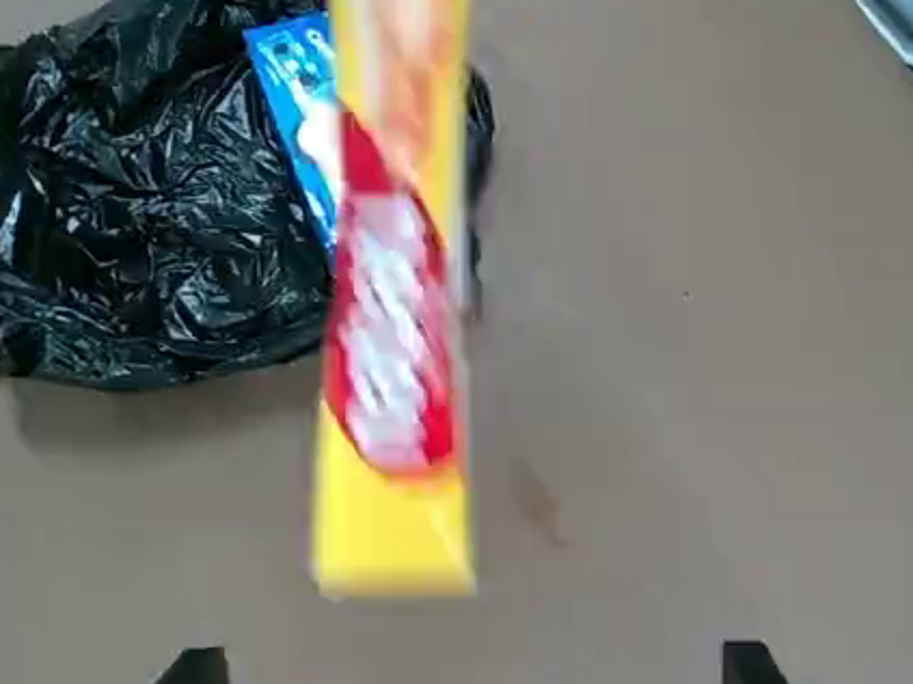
how much the gripper must go left-right, up-down and front-back for touching the yellow snack?
a: 2.5 centimetres to the left; 0.8 centimetres up; 4.2 centimetres forward
b: 2.5 centimetres to the right; 0.8 centimetres up; 4.2 centimetres forward
a
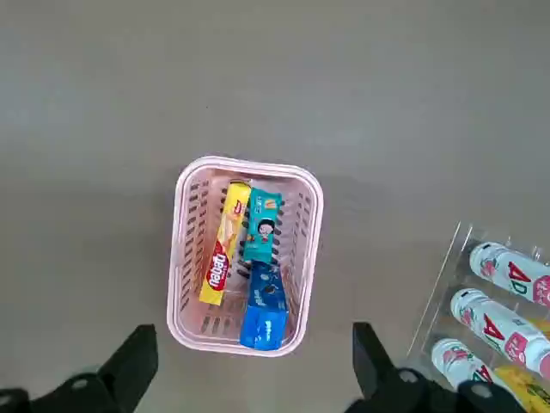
how much the gripper must go left-right, up-down and front-back for touching the pink basket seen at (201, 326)?
a: 10.9 centimetres to the right; 17.1 centimetres down; 34.4 centimetres forward
b: 10.9 centimetres to the left; 17.1 centimetres down; 34.4 centimetres forward
c: 10.9 centimetres to the right; 17.1 centimetres up; 34.4 centimetres forward
d: 10.9 centimetres to the left; 17.1 centimetres up; 34.4 centimetres forward
b
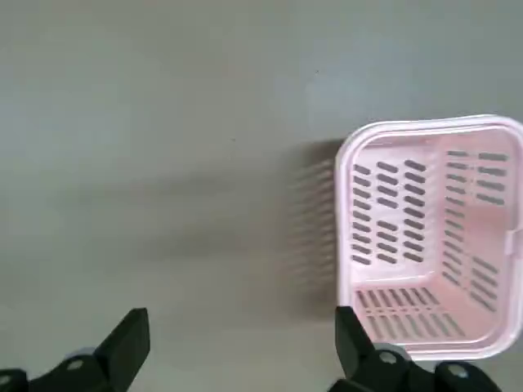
how much the gripper must go left-right, up-down and front-back for touching the pink basket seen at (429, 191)?
a: 26.1 centimetres to the left; 2.6 centimetres down; 32.9 centimetres forward
b: 26.1 centimetres to the right; 2.6 centimetres down; 32.9 centimetres forward
c: 26.1 centimetres to the left; 2.6 centimetres up; 32.9 centimetres forward
d: 26.1 centimetres to the right; 2.6 centimetres up; 32.9 centimetres forward
d
